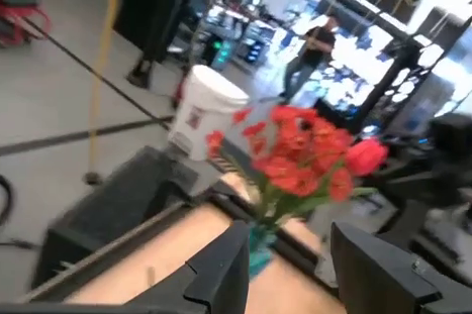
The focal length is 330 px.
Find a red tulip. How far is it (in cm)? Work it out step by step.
Pixel: (366, 154)
Edge pixels: (358, 143), (374, 170)
Size in the image = sqrt((374 - 358)^2 + (170 - 143)^2) = 31 px
Physical size: about 3.7 cm
Depth = focal length * physical size / size in the image = 330 * 3.7 / 31 = 39.4 cm
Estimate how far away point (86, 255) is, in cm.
81.0
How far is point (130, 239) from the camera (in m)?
0.507
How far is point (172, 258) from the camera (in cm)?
54.2
